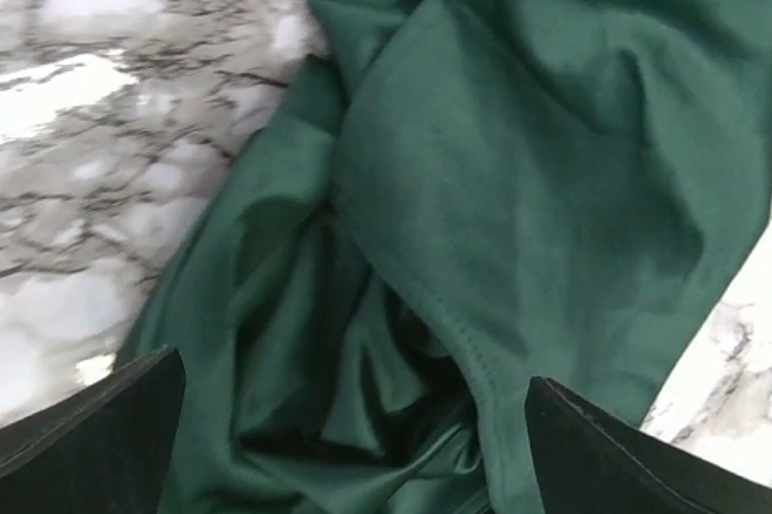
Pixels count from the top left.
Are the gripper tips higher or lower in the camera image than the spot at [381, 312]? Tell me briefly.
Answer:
The gripper tips are lower in the camera image.
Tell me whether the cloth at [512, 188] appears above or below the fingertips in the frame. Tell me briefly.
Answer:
In the frame, the cloth at [512, 188] is above the fingertips.
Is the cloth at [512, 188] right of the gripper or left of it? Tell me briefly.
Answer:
To reach the cloth at [512, 188], the hand has to go right.
